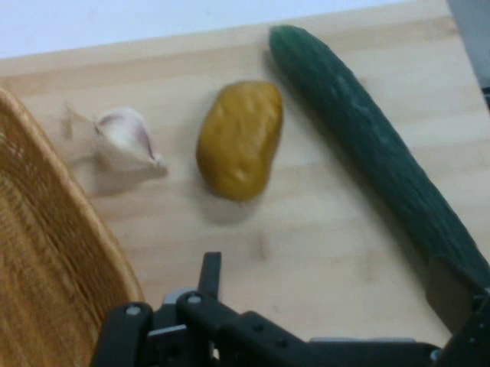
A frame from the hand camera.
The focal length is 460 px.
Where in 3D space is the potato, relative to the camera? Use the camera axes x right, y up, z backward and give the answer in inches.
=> -0.1, 1.4, -12.7
